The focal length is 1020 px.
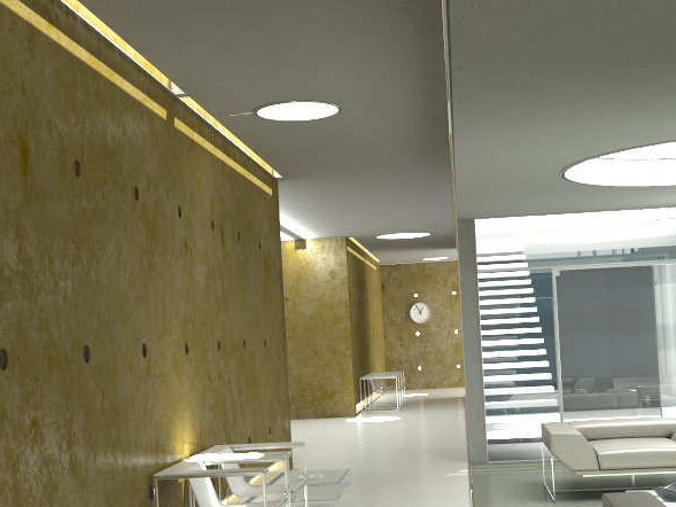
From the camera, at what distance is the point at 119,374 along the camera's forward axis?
5.98 meters

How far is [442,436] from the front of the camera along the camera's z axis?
14.1 m

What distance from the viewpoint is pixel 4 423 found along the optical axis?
4.44m

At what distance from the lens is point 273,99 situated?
309 inches

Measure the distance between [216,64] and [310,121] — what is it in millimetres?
1948

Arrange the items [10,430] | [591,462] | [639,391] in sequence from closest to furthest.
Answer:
[10,430]
[591,462]
[639,391]

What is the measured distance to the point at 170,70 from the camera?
690cm

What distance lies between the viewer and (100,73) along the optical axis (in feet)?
19.8

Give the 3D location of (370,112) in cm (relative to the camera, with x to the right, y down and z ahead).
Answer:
(27, -115, 848)

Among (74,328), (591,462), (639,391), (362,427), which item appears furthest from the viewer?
(362,427)

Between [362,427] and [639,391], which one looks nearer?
[639,391]

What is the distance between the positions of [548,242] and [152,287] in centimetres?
569

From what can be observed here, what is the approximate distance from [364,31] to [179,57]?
123cm

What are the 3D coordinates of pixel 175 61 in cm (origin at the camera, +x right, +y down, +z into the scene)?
(-105, -123, 669)

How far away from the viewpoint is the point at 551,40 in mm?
4446

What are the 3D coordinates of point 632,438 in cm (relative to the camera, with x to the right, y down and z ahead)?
(262, 164, 887)

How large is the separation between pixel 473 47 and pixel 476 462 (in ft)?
24.2

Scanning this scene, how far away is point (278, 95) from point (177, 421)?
2535mm

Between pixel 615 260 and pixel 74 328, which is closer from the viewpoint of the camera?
pixel 74 328

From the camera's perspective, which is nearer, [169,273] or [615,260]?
[169,273]

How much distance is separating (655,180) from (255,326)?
158 inches

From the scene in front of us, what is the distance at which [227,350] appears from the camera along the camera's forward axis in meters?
8.75

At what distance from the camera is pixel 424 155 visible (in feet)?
34.8
